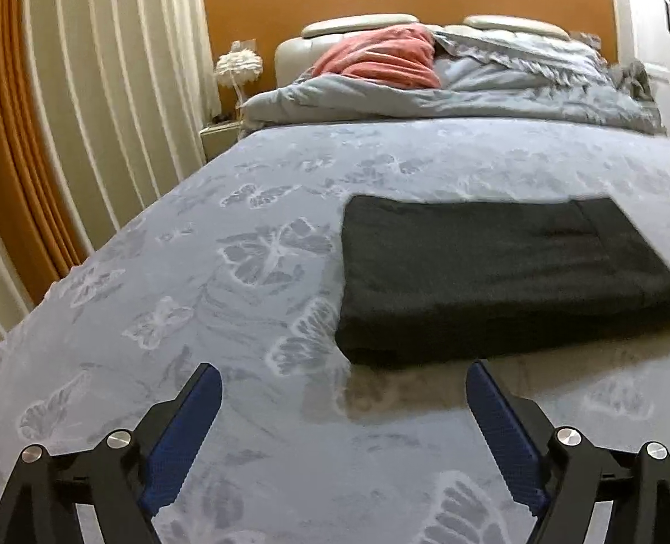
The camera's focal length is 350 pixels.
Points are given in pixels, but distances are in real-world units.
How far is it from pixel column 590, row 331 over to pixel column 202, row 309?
Roughly 31.9 cm in a straight line.
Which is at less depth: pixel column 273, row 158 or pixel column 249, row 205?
Pixel column 249, row 205 is the nearer one.
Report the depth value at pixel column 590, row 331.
It's about 19.5 cm away.
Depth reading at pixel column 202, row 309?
That's 30.0 cm.
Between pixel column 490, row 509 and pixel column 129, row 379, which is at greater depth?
The farther one is pixel column 129, row 379.
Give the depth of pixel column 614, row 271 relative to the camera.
Maybe 21.3 cm.
